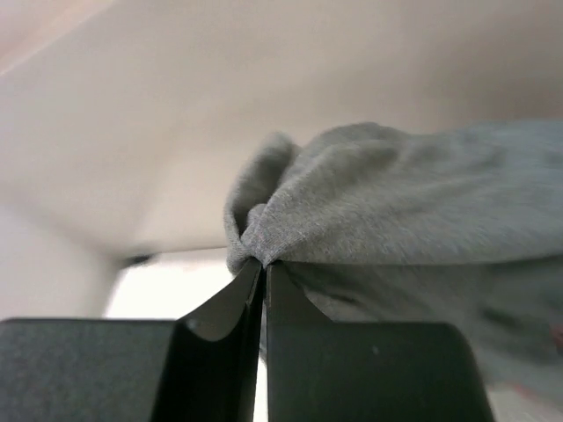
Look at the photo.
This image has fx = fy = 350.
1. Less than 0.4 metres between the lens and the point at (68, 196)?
No.
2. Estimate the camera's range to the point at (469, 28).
0.315 metres.
